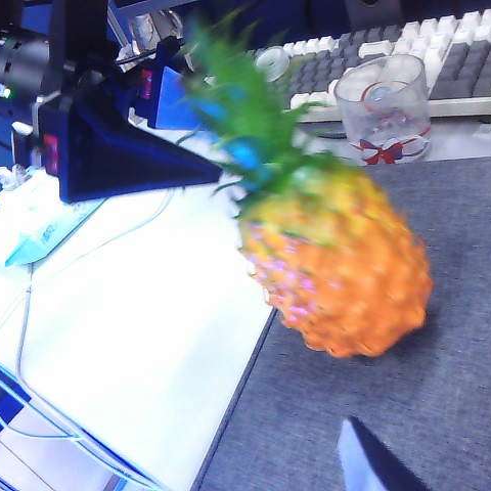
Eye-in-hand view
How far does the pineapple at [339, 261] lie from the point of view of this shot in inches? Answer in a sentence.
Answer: I'd estimate 10.0 inches.
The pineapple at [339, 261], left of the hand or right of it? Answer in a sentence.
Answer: I'm going with right.
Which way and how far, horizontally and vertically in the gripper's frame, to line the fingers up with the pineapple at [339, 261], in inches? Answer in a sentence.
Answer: It's 3.0 inches right and 2.3 inches down.
